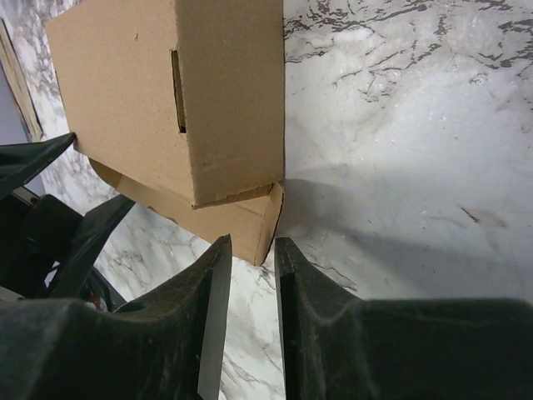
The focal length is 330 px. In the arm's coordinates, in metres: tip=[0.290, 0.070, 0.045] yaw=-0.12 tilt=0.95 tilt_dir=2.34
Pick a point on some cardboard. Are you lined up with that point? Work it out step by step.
Cardboard: pixel (172, 91)
Where the gripper would land if it went straight down: (301, 221)
Gap right in the image ~ -0.020 m
Gap up in the image ~ 0.065 m
Image right, in the arm's axes = (cos(yaw), sin(yaw)) = (cos(-0.12), sin(-0.12)) = (0.993, -0.120)
Image up, in the arm's axes = (-sin(yaw), cos(yaw)) = (0.120, 0.993)
Move = gap right * image right + gap up * image up = -0.020 * (0.993, -0.120) + 0.065 * (0.120, 0.993) = (-0.012, 0.067) m
New position = tip + move = (0.290, 0.070) + (-0.012, 0.067) = (0.278, 0.137) m
Length of the move = sqrt((-0.012)**2 + 0.067**2) = 0.068 m
Lined up (within 0.02 m)? 0.068 >= 0.02, so no
